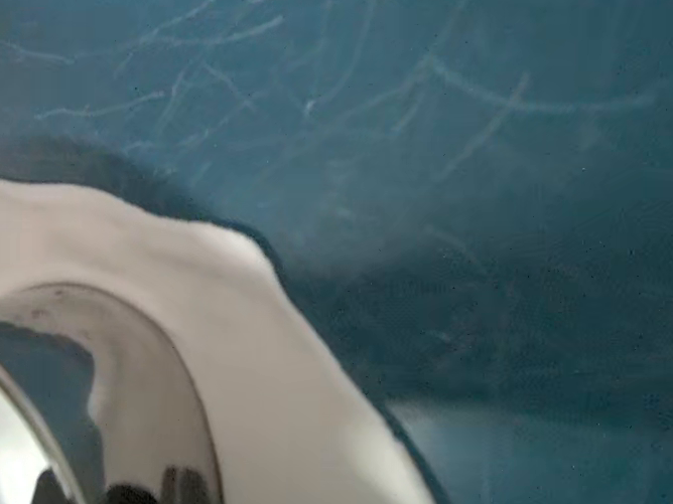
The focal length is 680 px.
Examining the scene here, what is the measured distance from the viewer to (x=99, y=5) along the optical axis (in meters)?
0.11

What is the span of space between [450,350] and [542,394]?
1.2cm

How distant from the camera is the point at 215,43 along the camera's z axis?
0.11m

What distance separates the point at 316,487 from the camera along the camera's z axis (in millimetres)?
112

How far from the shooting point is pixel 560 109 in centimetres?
9.5

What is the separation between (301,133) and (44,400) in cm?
5.3

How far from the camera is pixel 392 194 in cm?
10.4

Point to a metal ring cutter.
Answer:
(122, 360)

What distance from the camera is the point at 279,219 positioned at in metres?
0.11

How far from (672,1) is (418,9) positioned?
29 millimetres

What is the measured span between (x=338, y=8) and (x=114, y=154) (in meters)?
0.05

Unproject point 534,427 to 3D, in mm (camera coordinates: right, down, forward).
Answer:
(24, 20, 104)

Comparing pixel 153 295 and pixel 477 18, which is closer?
pixel 477 18

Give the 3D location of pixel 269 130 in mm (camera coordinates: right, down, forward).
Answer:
(-11, -18, 107)

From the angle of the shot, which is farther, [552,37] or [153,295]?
[153,295]

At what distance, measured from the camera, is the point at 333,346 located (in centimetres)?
11.1

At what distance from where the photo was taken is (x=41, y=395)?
9.4 cm
